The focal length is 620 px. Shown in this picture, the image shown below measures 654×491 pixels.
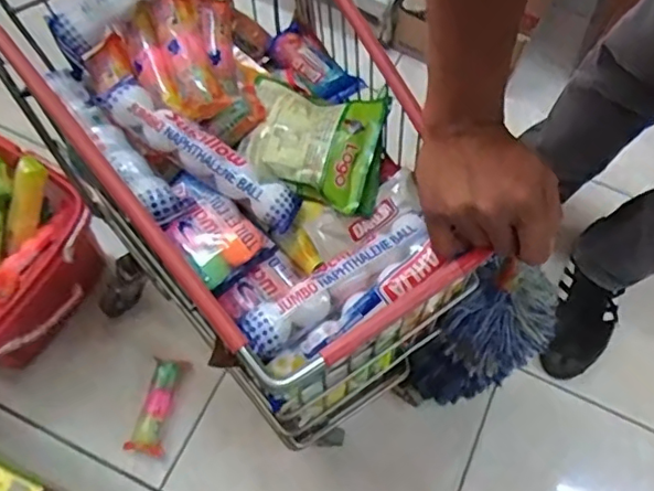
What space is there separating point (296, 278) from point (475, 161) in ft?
0.62

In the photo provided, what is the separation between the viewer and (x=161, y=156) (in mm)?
571

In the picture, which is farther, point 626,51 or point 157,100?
point 626,51

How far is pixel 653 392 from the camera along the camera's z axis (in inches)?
38.52

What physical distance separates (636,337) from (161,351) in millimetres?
757

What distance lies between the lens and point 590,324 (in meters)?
0.98

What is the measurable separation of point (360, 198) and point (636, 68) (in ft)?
1.21

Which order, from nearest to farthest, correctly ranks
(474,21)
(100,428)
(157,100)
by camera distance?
(474,21), (157,100), (100,428)

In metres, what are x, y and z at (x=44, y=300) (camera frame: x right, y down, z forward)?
(-0.375, 0.072, 0.853)

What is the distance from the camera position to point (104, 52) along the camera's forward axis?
601mm

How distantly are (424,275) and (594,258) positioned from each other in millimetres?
552

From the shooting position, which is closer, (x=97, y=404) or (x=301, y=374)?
(x=301, y=374)

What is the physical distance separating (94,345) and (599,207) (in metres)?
0.93

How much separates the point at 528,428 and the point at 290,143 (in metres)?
0.63

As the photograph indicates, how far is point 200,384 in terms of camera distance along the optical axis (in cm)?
98.0

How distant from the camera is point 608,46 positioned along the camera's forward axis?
693 mm

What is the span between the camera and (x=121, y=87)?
21.48 inches

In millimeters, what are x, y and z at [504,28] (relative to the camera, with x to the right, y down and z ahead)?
(121, -147, 407)

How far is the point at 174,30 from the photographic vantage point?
569 mm

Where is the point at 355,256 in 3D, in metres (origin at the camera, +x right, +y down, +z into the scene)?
(0.024, 0.009, 0.523)

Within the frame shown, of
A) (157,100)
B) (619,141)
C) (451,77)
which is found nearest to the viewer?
(451,77)

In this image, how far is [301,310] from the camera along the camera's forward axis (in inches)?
19.75

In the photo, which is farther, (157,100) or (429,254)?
(157,100)
